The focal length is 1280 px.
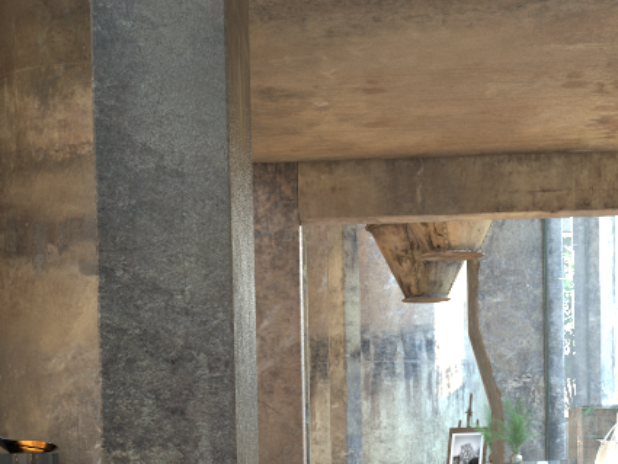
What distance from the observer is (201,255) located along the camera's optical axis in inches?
166

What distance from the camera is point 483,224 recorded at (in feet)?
54.2

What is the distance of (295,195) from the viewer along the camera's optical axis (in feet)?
39.7

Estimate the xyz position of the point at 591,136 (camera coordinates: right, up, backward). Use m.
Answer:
(2.44, 0.80, -11.51)

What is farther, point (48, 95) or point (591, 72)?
point (48, 95)

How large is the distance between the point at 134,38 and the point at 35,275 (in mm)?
22114

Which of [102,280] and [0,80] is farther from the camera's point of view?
[0,80]

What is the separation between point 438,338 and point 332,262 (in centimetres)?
790

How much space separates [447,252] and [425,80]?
22.6 feet

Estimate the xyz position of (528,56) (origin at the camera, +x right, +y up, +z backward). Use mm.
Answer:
(1500, 1171, -9220)

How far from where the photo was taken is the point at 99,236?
4.25 meters

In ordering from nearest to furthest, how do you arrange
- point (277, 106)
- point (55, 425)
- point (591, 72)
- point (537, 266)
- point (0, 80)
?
1. point (591, 72)
2. point (277, 106)
3. point (537, 266)
4. point (55, 425)
5. point (0, 80)

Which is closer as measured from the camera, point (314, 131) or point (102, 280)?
point (102, 280)

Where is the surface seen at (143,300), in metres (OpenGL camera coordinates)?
(-0.54, -0.22, -4.21)

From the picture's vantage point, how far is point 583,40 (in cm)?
892

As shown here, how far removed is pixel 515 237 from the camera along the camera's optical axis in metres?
18.5

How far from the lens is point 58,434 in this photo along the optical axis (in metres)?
25.2

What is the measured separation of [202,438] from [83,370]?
71.1ft

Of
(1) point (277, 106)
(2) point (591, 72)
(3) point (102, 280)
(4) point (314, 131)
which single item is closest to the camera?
(3) point (102, 280)

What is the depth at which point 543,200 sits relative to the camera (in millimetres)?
12028

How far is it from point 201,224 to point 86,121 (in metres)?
22.4

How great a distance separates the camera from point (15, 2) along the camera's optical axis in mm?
26962

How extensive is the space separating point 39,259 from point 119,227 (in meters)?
22.2
